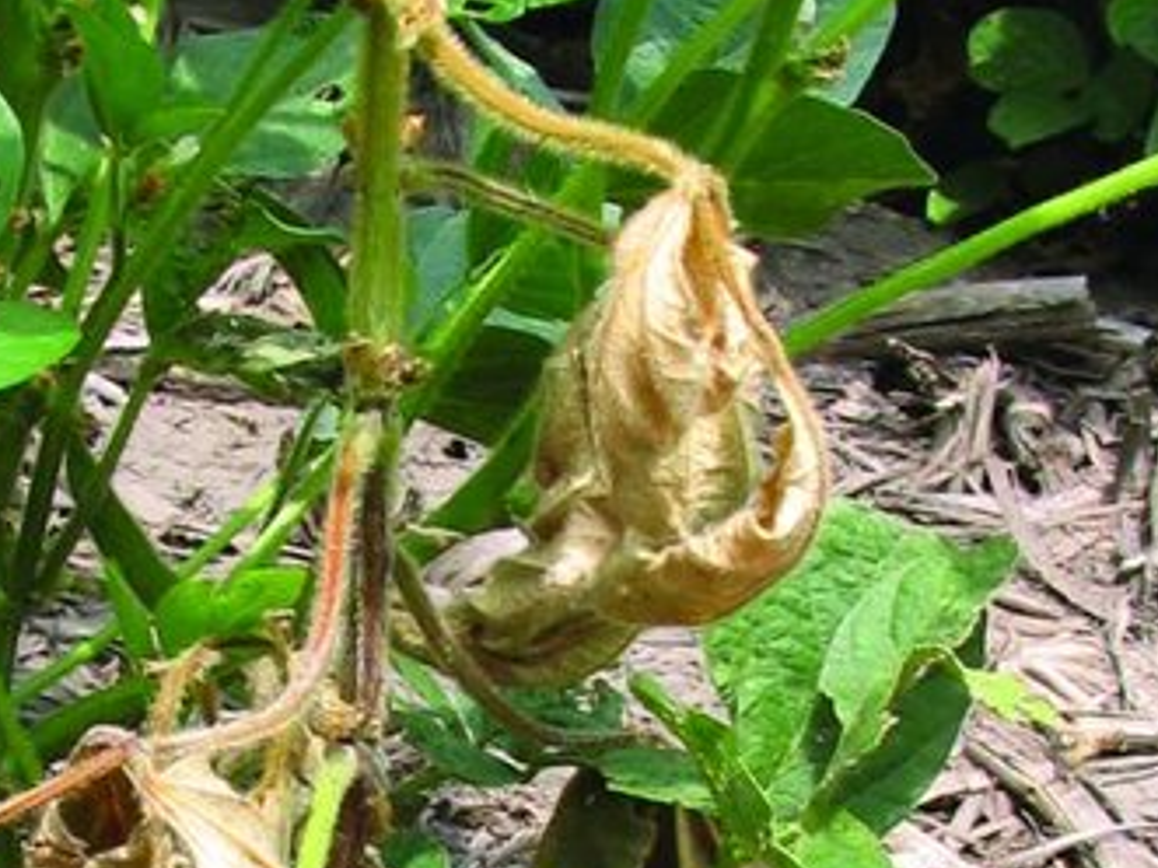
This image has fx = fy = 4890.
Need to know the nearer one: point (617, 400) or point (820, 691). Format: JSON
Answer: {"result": "point (617, 400)"}
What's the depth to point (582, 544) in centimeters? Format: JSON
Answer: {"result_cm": 70.8}
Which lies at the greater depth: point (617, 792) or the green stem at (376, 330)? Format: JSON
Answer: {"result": "point (617, 792)"}
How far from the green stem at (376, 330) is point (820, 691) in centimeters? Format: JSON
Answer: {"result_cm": 11.4}
